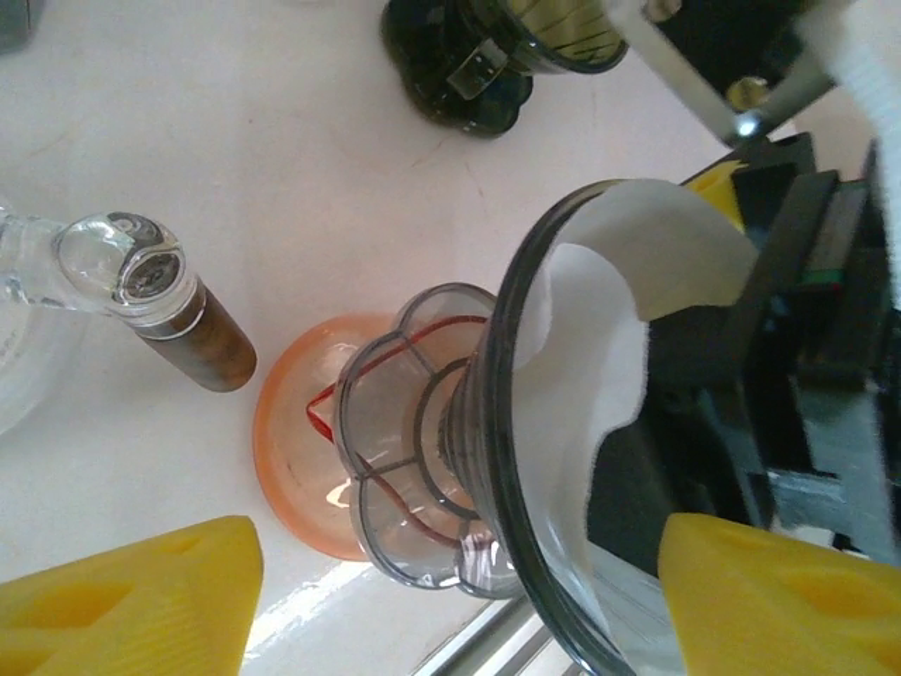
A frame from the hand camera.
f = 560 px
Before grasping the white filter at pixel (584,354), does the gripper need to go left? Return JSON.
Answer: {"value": false}
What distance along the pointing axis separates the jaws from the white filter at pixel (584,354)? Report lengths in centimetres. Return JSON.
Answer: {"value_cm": 3.1}
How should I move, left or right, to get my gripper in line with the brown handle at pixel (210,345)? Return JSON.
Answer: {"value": "left"}
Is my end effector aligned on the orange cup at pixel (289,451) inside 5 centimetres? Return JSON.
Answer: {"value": false}
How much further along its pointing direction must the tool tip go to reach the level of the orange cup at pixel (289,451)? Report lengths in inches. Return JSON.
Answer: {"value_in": 4.5}
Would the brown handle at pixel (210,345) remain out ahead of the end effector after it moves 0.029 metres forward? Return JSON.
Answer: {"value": true}
